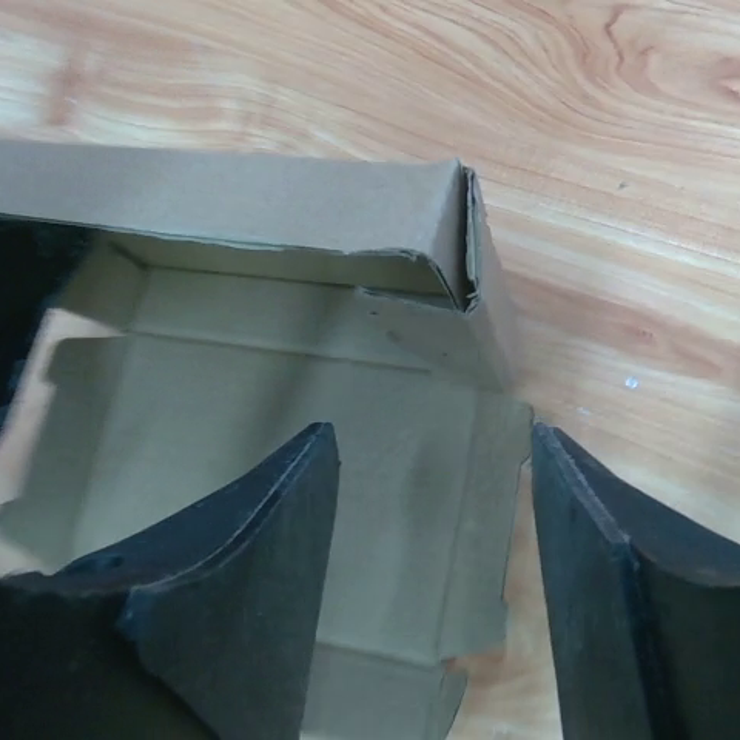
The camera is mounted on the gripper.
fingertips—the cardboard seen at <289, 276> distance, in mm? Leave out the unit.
94
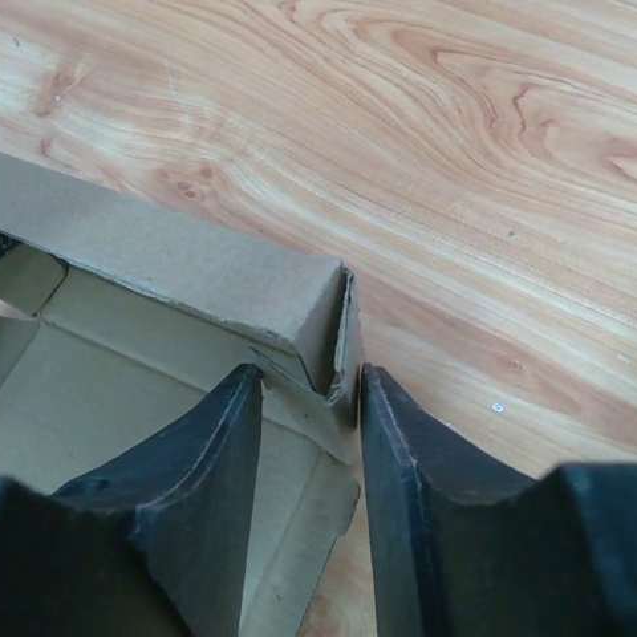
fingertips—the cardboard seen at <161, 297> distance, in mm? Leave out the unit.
45
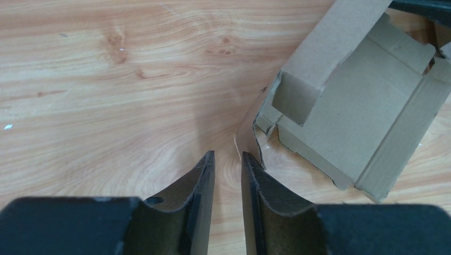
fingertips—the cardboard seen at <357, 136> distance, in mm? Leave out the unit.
128
